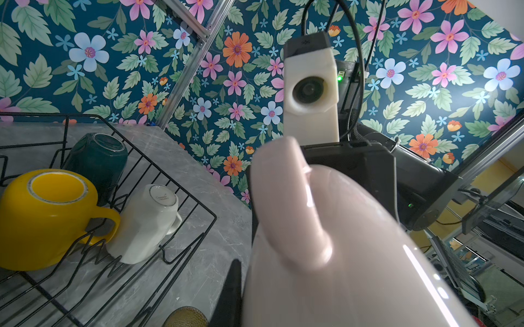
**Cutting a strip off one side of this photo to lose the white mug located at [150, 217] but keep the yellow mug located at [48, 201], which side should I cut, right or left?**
right

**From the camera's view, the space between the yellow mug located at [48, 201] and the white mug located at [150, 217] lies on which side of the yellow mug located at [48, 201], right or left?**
right

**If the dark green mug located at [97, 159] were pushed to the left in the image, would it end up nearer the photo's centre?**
no

